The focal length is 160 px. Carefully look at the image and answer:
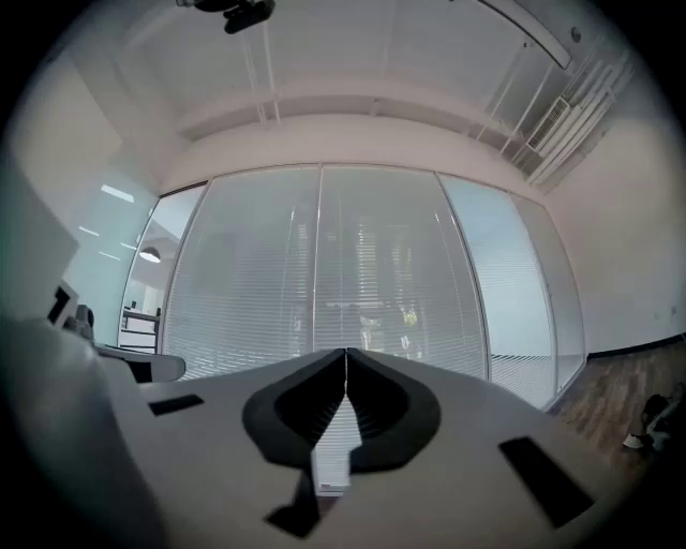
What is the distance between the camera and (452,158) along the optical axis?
4.445 feet

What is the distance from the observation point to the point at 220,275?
3.280 ft

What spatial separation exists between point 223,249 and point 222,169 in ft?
3.40

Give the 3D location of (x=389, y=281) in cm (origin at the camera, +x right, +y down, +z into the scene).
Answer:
(29.6, 6.5, 102.9)

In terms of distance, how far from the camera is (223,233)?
111.6cm

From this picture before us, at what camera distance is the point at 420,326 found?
0.94 m

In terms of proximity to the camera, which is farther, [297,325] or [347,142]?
[347,142]

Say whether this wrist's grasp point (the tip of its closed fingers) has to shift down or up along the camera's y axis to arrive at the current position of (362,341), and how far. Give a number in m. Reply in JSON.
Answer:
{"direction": "down", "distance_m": 0.358}

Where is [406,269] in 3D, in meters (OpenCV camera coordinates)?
(0.426, -0.012, 1.059)

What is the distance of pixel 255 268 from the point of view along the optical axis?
3.364ft

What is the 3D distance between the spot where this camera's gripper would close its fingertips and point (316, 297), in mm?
893

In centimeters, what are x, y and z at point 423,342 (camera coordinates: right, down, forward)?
(49.8, 44.4, 90.4)

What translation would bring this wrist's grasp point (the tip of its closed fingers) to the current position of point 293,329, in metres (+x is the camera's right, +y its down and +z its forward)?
(-0.295, 0.293, 0.801)

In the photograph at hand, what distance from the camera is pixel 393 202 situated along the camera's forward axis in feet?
4.10

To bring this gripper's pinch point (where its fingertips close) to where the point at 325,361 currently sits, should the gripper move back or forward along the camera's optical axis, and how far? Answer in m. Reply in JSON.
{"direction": "back", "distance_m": 0.022}

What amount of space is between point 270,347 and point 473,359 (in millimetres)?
1336

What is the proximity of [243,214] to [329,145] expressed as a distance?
101.1 cm

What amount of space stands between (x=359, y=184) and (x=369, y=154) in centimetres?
42.3

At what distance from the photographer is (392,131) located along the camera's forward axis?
1.21 meters

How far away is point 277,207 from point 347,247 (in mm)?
668

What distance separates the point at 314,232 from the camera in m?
1.13

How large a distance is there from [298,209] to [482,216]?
1741mm

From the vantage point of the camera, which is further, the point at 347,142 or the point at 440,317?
the point at 347,142

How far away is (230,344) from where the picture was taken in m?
0.85

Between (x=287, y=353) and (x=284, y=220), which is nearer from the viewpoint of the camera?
(x=287, y=353)
